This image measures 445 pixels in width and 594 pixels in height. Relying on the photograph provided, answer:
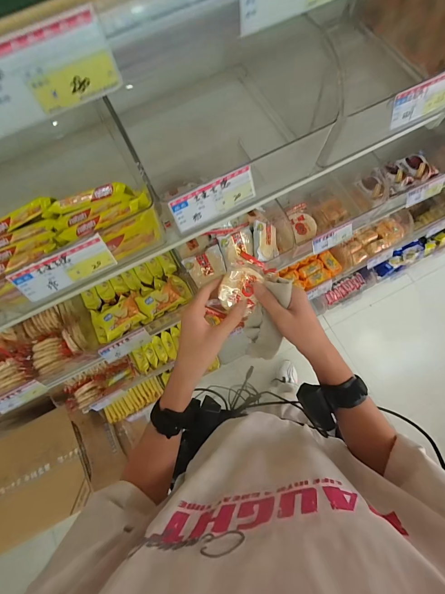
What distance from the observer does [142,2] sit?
0.168 meters

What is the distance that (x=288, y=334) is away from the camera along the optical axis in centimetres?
41.4

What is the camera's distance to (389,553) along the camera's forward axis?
0.207m

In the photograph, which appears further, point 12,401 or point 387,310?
point 387,310

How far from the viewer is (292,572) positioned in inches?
8.08

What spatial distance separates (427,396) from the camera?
2067 millimetres

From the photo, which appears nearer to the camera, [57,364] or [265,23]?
[265,23]

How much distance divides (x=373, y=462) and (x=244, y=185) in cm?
41.2

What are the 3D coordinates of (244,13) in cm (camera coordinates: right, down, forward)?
(1.5, -19.1, 18.5)

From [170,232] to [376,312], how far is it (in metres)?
2.453

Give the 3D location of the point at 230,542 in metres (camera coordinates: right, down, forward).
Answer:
(0.007, 0.219, 0.246)

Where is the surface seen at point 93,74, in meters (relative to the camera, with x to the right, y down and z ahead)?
(-0.082, -0.141, 0.174)

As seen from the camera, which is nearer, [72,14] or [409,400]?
[72,14]

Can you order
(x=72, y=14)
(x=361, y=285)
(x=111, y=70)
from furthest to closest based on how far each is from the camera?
(x=361, y=285) > (x=111, y=70) > (x=72, y=14)

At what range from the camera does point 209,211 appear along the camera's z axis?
33.5 centimetres

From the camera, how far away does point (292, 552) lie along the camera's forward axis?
0.220 meters

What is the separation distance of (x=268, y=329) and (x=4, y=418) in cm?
120.6

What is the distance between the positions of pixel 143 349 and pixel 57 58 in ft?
2.514

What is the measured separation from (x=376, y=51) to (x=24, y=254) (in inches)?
26.98

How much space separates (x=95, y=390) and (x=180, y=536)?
2.371ft

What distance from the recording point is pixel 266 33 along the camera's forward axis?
1.433ft

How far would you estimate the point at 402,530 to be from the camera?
260 millimetres

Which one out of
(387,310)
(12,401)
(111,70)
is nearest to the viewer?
(111,70)
